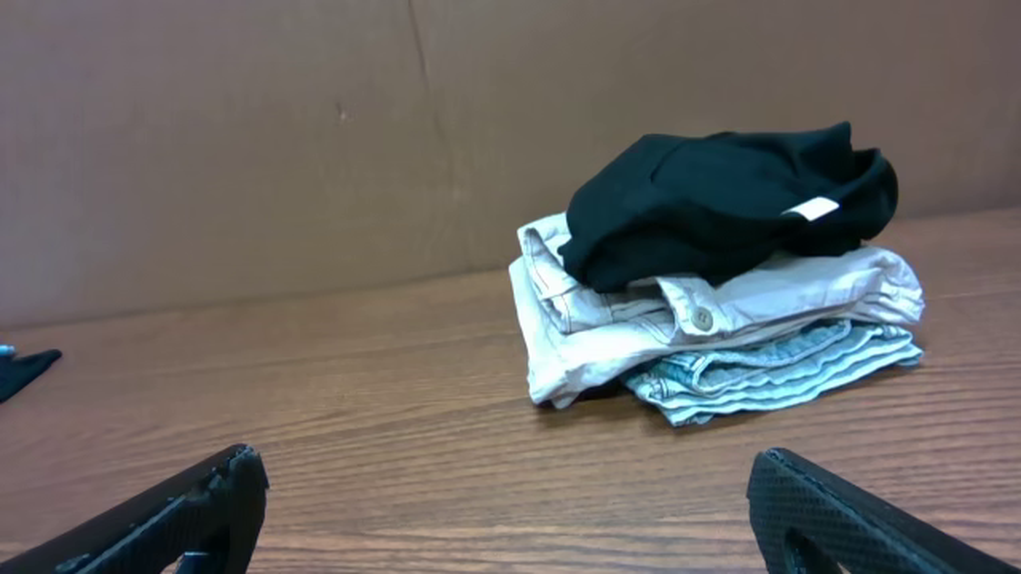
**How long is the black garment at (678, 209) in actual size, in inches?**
approx. 9.4 in

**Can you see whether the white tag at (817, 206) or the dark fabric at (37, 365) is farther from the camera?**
the dark fabric

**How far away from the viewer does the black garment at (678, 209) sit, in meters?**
approx. 0.330 m

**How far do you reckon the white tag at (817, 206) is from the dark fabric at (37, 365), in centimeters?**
approx. 82.9 cm

